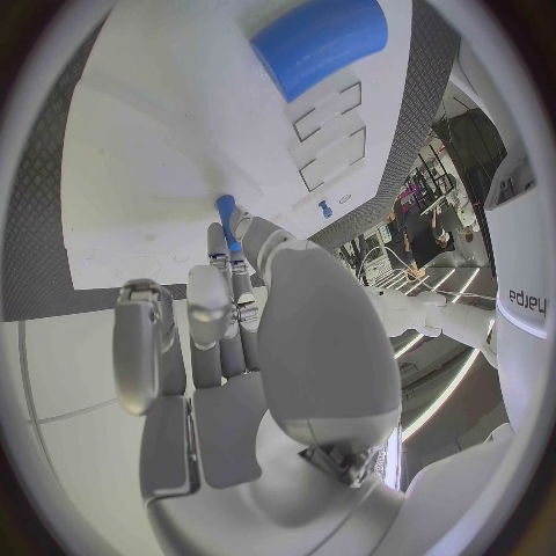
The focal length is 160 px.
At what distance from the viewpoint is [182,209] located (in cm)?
12.6

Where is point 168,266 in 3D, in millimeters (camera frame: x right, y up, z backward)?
(-153, 12, -201)

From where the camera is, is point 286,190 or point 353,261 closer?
point 286,190

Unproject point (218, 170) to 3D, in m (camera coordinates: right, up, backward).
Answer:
(-0.044, 0.069, -0.111)

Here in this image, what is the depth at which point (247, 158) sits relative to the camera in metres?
0.112

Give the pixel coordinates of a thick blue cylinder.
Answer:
(319, 43)

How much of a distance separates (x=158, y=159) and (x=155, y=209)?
0.142 ft

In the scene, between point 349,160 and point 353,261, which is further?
point 353,261

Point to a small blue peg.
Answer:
(226, 221)

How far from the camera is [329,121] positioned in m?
0.091

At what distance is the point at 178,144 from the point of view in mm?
77

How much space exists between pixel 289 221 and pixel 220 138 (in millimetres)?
161

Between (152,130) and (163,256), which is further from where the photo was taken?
(163,256)

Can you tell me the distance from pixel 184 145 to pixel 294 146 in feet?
0.285

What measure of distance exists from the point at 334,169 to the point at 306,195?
0.190ft

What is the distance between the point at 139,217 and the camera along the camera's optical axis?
104 millimetres

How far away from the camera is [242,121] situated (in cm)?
8.3

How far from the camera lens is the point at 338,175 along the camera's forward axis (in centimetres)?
17.2

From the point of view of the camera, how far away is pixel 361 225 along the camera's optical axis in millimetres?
476
